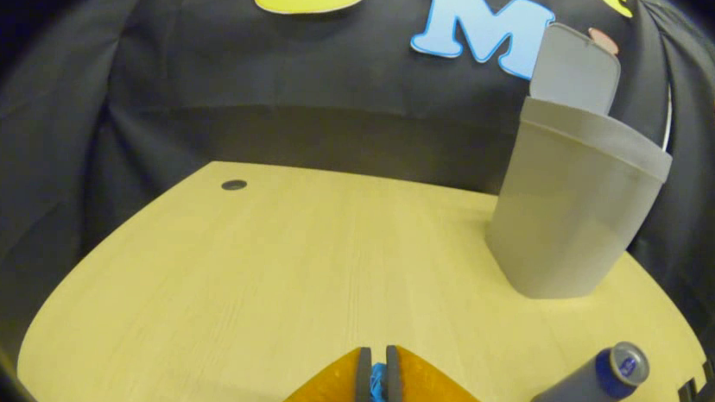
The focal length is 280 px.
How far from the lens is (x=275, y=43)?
0.575 m

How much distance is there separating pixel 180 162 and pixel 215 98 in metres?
0.257

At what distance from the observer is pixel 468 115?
2.141 ft

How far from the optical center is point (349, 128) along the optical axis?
687 millimetres

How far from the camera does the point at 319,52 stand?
0.591 m

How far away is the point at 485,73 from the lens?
594mm

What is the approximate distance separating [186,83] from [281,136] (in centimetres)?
35.5

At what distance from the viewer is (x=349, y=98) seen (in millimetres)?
648

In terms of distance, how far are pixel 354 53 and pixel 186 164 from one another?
1.976 feet

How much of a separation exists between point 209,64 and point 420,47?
549mm

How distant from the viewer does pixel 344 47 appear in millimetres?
585

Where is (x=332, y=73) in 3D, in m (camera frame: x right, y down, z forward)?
(-0.064, -0.361, 0.620)

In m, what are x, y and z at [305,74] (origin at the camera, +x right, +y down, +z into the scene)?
(-0.133, -0.363, 0.620)

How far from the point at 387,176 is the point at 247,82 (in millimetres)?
480

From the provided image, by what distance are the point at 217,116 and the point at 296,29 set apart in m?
0.335

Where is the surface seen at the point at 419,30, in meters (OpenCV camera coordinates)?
(0.141, -0.485, 0.549)

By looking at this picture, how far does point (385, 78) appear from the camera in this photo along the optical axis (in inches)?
24.38

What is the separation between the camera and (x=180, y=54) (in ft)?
1.835
